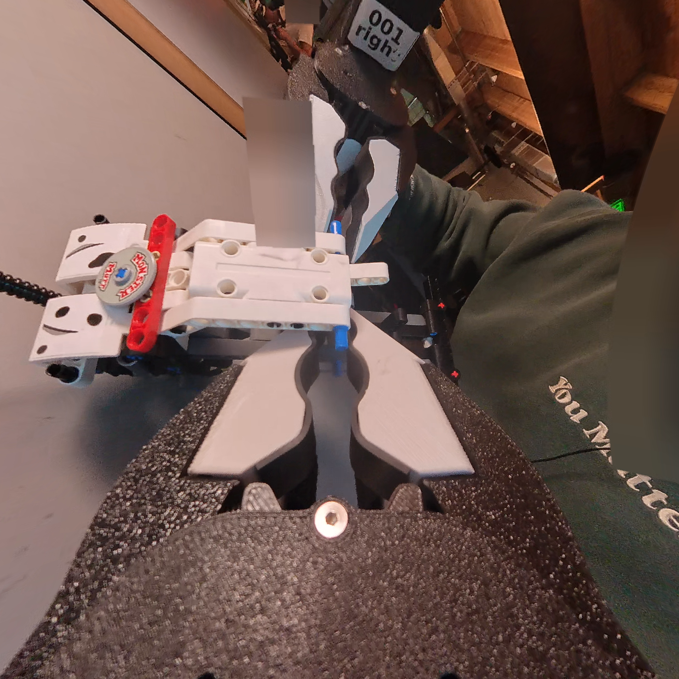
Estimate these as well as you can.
(1) Camera distance of the lego model at 272,279?
Solution: around 102 mm
(2) distance from camera to the red beam at 161,270?
Solution: around 103 mm
(3) Estimate the camera's range to the grey round disc at 125,275.
Solution: around 99 mm
(4) Between the blue pin at 340,338 and the grey round disc at 125,275, how far is it?
Solution: around 78 mm
(5) Camera distance of the blue pin at 340,338?
Solution: around 108 mm
(6) Is the spot at 607,176 out past 3000 mm from the camera? (Y/N)
Solution: Y
(7) Any idea how far the spot at 494,96 is from the red beam at 161,270?
Solution: around 7011 mm
